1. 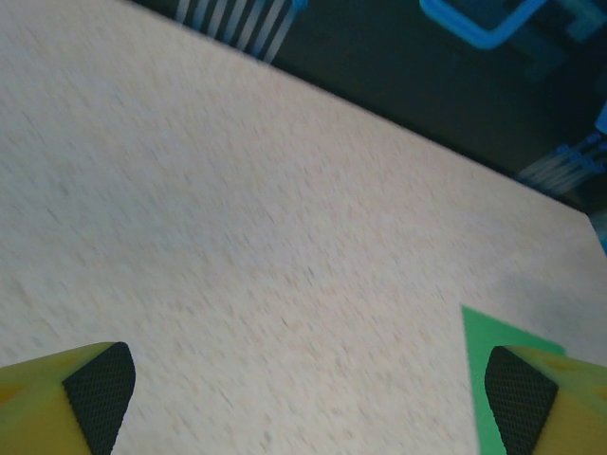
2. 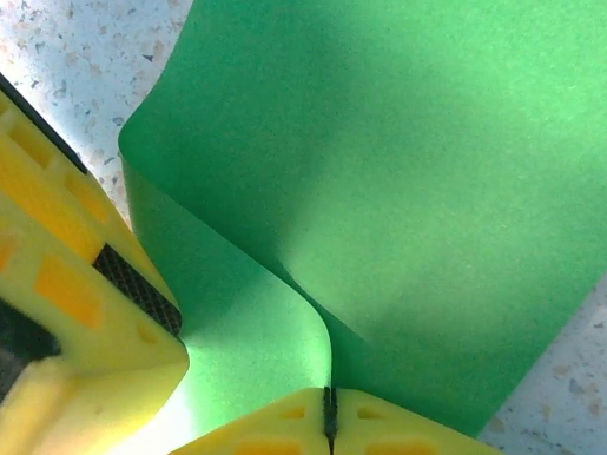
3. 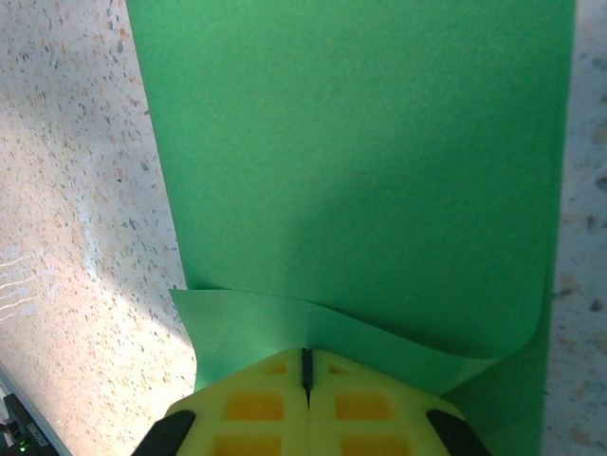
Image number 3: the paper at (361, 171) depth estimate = 0.071 m
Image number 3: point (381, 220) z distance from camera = 0.071 m
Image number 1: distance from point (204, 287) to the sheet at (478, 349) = 0.314 m
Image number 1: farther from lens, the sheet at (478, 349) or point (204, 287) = The sheet at (478, 349)
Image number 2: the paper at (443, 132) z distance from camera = 0.084 m
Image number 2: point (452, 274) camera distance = 0.084 m
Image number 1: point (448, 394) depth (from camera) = 0.362 m
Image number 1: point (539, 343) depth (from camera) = 0.474 m
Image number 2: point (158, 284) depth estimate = 0.090 m
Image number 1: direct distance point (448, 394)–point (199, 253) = 0.277 m
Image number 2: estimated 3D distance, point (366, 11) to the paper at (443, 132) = 0.028 m
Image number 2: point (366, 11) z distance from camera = 0.089 m
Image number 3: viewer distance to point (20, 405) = 0.429 m
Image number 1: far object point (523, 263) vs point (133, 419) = Point (523, 263)
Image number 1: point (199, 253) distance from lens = 0.302 m
